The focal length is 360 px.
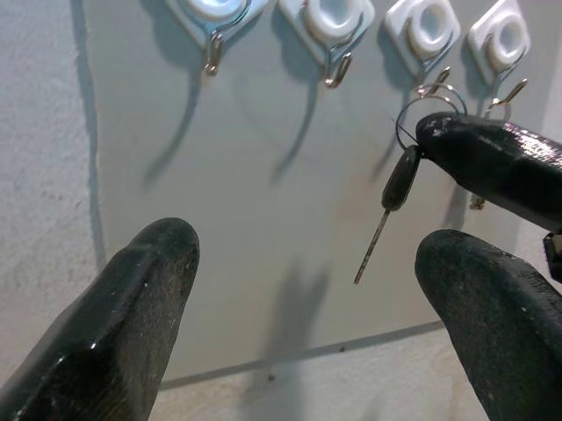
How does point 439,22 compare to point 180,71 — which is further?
point 439,22

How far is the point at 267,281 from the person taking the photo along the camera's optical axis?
0.205 meters

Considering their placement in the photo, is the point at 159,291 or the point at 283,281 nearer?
the point at 159,291

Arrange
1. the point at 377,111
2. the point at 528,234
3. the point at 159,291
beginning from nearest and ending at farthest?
1. the point at 159,291
2. the point at 377,111
3. the point at 528,234

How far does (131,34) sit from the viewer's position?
150 millimetres

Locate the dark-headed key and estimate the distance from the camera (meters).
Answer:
(396, 179), 0.170 meters

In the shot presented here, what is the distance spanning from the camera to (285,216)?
19.9 cm

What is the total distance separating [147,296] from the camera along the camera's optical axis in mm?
67

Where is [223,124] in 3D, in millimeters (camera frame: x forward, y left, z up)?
(174, 30, 41)

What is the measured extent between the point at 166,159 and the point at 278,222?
68 millimetres

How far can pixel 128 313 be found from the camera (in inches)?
2.41

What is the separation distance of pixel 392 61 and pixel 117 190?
160 millimetres

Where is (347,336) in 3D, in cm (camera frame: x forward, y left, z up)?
(24.2, -4.2, -8.6)

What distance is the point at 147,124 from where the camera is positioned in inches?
6.36

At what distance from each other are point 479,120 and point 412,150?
3.0cm

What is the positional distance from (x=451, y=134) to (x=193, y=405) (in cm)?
20.3

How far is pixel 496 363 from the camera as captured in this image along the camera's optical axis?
0.229ft

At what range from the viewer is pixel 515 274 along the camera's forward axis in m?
0.071
